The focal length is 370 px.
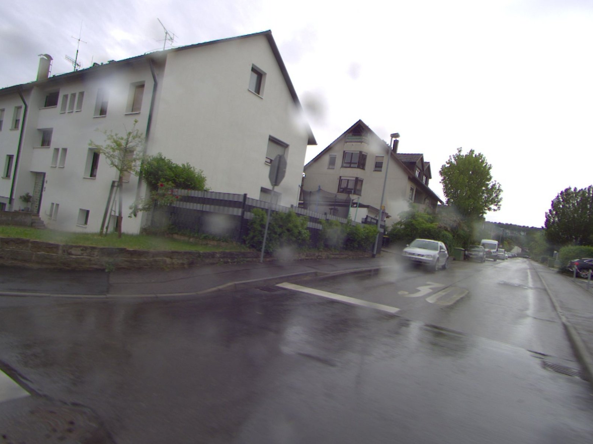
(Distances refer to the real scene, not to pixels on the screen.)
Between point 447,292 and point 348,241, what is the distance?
21.5ft

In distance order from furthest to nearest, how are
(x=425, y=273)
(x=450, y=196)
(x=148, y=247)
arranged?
(x=450, y=196) > (x=425, y=273) > (x=148, y=247)

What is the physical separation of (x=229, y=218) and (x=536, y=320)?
27.3 feet

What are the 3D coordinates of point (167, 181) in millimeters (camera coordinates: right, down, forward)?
(-4733, -1439, 13525)

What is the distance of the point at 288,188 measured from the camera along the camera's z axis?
20981 mm

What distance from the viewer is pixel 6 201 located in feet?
67.5

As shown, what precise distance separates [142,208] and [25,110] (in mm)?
14496

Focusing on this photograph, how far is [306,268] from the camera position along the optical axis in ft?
36.5

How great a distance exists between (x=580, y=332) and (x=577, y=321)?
5.84 feet

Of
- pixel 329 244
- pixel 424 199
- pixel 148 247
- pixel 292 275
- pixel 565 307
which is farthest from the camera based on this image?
pixel 424 199

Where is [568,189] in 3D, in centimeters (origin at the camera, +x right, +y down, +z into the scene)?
(4018, -464, 5343)

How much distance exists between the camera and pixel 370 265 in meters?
15.1

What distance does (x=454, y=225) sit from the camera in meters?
36.1

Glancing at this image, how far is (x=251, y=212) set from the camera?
11.0m

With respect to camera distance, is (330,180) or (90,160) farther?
(330,180)

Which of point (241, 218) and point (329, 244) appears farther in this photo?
point (329, 244)

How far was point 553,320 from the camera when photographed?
8661mm

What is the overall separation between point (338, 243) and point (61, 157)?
46.5ft

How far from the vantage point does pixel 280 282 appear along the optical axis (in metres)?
9.06

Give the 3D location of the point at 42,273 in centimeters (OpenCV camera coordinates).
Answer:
(-479, 94, 697)

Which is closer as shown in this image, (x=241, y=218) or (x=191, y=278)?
(x=191, y=278)

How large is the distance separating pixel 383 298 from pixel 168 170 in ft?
29.6

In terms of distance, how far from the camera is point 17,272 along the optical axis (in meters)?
6.88
